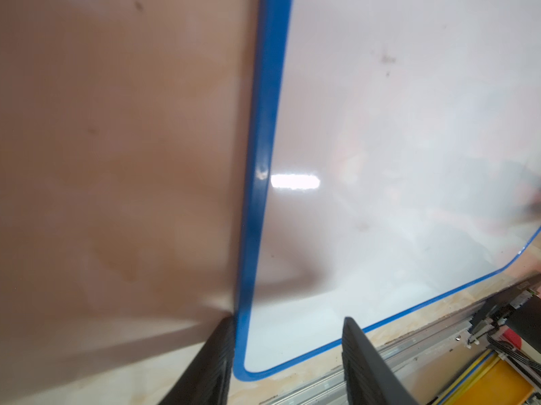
Follow the gripper's pointing line: does it get within 50 mm of the whiteboard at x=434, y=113? (yes/no)
=> no
How much further along its pointing direction must the tool tip go to reach the level of the whiteboard?
=> about 19 mm
